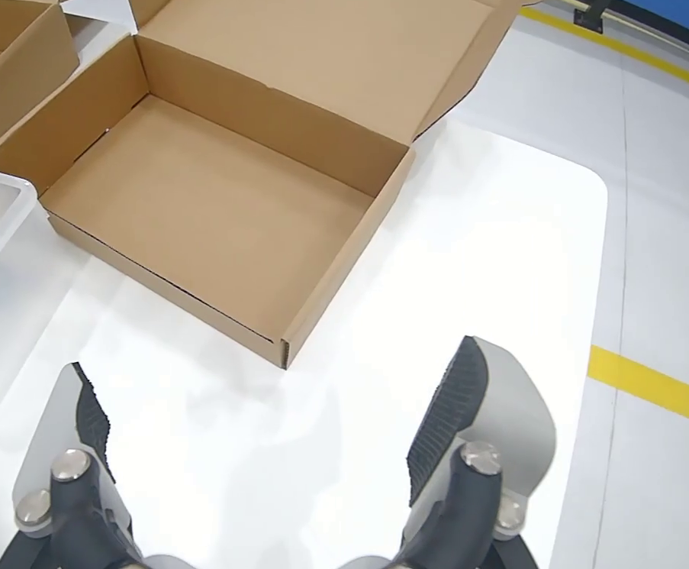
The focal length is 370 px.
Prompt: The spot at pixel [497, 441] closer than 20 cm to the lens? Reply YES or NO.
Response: YES.

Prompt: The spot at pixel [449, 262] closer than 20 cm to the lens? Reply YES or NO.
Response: NO.

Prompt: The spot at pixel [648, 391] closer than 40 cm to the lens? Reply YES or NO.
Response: NO.

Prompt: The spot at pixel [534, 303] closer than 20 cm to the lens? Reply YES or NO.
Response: NO.

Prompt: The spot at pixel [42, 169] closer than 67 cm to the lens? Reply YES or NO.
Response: YES.

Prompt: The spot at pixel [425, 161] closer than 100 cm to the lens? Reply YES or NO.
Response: YES.

